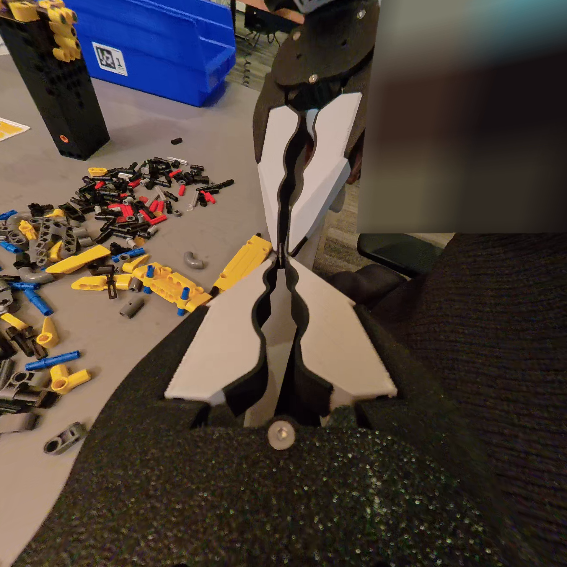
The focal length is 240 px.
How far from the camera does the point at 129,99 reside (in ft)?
1.195

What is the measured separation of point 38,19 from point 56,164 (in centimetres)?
11.1

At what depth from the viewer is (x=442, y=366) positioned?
0.497ft

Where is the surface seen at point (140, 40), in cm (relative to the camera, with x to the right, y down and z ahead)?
(-20.1, -34.2, 33.4)

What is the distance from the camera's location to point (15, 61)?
0.196 meters

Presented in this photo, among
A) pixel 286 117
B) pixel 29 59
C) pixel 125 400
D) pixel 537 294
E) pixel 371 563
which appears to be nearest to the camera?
pixel 371 563

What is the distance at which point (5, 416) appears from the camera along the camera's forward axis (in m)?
0.119

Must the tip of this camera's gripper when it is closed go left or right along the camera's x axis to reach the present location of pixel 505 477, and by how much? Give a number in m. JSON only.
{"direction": "right", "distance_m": 0.101}

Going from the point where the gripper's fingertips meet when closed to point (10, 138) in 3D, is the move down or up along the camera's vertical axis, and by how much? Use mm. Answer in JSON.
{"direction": "up", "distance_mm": 140}

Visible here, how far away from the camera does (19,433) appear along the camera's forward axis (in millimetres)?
123

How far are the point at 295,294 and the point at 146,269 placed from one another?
5.21 inches

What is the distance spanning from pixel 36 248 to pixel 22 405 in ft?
0.365

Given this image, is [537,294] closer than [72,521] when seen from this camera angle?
No

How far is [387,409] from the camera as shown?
0.199 feet

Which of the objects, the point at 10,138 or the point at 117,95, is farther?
the point at 117,95

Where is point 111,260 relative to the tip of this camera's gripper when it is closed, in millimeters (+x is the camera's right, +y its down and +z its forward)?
(-140, -4, 41)

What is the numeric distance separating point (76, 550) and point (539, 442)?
165 mm

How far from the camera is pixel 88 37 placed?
339 mm

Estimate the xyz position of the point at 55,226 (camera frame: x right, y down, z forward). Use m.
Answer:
(-0.178, -0.044, 0.185)

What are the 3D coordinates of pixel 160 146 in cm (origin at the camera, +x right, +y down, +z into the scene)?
(-15.9, -17.6, 30.7)

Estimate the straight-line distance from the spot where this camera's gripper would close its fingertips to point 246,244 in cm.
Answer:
8.6

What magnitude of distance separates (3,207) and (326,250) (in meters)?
1.252

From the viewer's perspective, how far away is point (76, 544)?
1.50 inches

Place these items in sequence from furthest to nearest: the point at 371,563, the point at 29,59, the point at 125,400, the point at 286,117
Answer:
the point at 29,59, the point at 286,117, the point at 125,400, the point at 371,563

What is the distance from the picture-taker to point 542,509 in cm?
9.7

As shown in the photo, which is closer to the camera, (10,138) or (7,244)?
(7,244)

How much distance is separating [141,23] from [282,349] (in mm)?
464
